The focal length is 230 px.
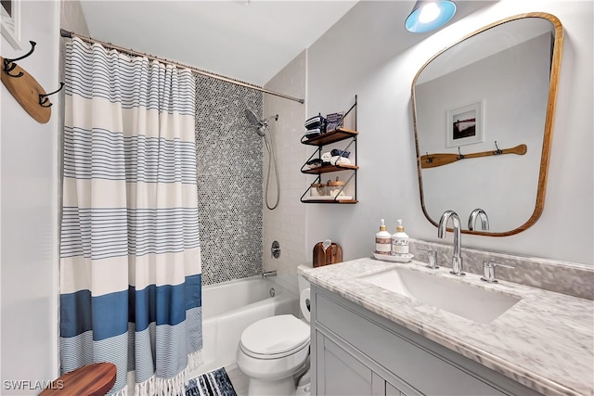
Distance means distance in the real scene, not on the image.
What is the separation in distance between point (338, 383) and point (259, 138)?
229 centimetres

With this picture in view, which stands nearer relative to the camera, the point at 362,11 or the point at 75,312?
the point at 75,312

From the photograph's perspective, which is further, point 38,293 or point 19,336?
point 38,293

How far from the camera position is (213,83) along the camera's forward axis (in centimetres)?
234

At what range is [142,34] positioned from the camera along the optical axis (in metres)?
1.78

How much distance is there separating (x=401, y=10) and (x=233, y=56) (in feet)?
4.64

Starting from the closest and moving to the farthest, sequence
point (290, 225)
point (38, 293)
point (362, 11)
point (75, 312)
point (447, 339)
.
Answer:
point (447, 339) < point (38, 293) < point (75, 312) < point (362, 11) < point (290, 225)

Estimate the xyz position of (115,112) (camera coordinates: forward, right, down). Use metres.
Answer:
(1.22, -0.95, -0.45)

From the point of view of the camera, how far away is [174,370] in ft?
4.21

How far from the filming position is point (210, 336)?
1674 mm

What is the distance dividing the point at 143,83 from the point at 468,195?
1727 mm

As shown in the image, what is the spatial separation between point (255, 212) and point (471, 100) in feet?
6.81

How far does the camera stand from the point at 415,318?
1.94 feet

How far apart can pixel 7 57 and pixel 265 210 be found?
2.10 metres

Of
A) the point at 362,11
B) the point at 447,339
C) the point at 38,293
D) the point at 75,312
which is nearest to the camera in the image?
the point at 447,339

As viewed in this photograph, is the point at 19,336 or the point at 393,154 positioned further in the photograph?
the point at 393,154

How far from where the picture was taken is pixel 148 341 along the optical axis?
125 cm

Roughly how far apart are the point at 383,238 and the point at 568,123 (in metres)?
0.75

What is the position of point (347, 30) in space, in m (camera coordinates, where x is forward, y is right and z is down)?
(1.56, 0.34, -1.13)

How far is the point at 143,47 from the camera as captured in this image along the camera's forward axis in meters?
1.95

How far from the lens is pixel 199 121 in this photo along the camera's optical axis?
2262 millimetres

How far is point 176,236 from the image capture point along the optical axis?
1329mm

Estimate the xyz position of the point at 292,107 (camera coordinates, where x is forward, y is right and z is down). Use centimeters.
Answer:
(211, -4, -82)
